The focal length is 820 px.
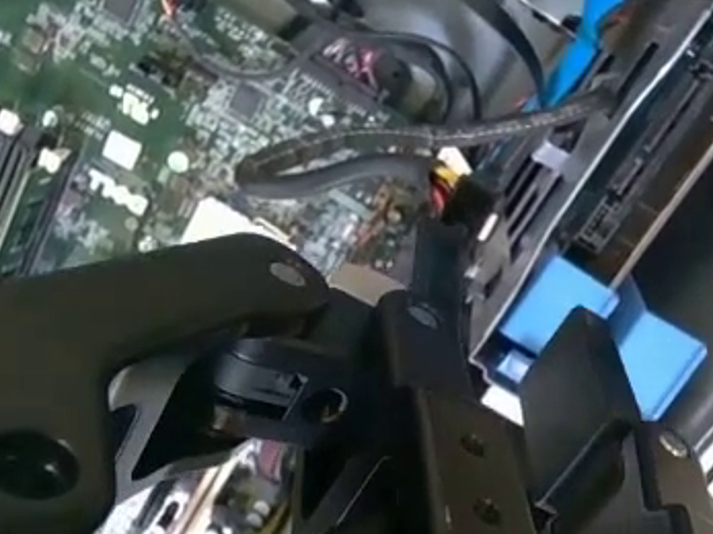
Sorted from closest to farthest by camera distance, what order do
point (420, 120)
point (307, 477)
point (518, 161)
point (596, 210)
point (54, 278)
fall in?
point (54, 278) → point (307, 477) → point (596, 210) → point (518, 161) → point (420, 120)

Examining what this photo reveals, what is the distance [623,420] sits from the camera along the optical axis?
0.398 feet

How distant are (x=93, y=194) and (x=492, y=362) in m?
0.218

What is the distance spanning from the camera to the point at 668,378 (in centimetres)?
21.6

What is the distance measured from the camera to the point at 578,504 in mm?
117

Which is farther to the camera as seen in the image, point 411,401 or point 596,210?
point 596,210

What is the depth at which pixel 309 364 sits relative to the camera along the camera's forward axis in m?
0.109

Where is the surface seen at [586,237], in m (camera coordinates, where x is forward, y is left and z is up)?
(0.212, -0.061, 0.008)

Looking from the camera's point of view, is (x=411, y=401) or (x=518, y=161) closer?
(x=411, y=401)

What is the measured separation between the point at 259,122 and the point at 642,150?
0.187 metres

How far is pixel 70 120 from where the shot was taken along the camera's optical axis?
0.364 metres

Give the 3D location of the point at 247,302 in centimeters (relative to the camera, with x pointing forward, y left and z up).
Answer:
(10.3, 1.3, -0.5)

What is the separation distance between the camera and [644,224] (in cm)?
20.9

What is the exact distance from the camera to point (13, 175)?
355 mm

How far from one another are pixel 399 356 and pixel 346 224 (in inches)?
10.02

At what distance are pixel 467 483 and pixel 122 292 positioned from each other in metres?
0.044

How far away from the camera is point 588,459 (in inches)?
4.80

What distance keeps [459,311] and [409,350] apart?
0.017 metres

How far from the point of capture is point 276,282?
11.0cm

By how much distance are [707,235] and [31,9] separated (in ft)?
0.915

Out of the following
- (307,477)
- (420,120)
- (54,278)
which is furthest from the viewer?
(420,120)

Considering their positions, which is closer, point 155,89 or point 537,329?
point 537,329

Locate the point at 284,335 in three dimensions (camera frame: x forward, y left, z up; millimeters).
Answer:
(108, 9, -9)
